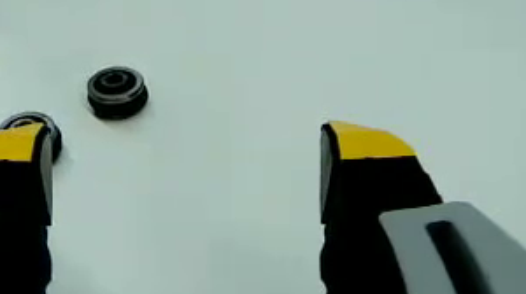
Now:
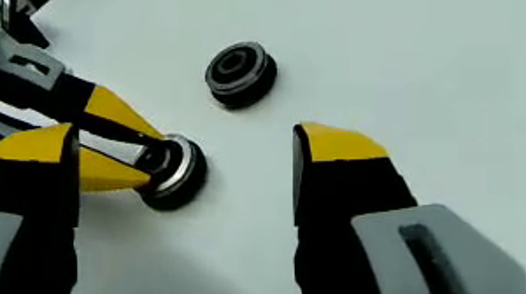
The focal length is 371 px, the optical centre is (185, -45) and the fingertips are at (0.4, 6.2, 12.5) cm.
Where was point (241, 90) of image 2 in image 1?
[113, 103]
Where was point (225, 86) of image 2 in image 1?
[101, 95]
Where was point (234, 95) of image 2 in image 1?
[105, 105]
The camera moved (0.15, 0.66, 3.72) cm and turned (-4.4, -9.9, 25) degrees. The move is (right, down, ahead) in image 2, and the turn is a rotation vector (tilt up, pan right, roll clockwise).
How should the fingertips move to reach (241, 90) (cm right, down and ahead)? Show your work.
Match in image 1: (113, 103)
Lens distortion: too large to triangulate
Depth ≈ 20.2 cm
Right of the camera ≈ 3.2 cm
Down from the camera ≈ 7.8 cm
Offset = (right, down, depth) - fingertips = (3.2, 7.8, 20.2) - (0.4, 6.2, 12.5) = (2.8, 1.6, 7.7) cm
Between the fingers? no
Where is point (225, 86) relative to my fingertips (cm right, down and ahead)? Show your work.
Match in image 1: (101, 95)
Lens distortion: too large to triangulate
Depth ≈ 20.6 cm
Right of the camera ≈ 2.3 cm
Down from the camera ≈ 7.7 cm
Offset = (right, down, depth) - fingertips = (2.3, 7.7, 20.6) - (0.4, 6.2, 12.5) = (1.9, 1.5, 8.1) cm
Between the fingers? no
